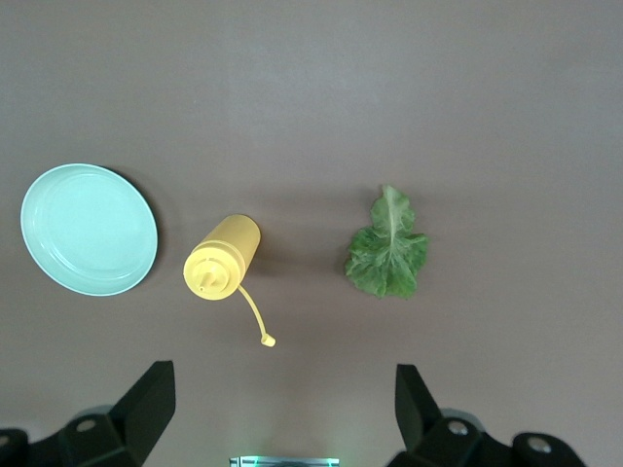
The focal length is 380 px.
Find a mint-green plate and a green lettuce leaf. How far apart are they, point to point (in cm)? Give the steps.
Mint-green plate: at (88, 229), depth: about 56.1 cm
Green lettuce leaf: at (388, 250), depth: about 54.5 cm
Difference across the image: about 44.8 cm
Depth difference = 56.1 - 54.5 = 1.6 cm
Total distance = sqrt(difference across the image^2 + depth difference^2) = sqrt(44.8^2 + 1.6^2) = 44.8 cm
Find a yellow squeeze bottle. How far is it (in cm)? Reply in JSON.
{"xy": [222, 257], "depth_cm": 40.1}
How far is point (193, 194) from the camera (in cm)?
54.8
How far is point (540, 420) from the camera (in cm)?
63.8
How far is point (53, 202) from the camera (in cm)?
54.6
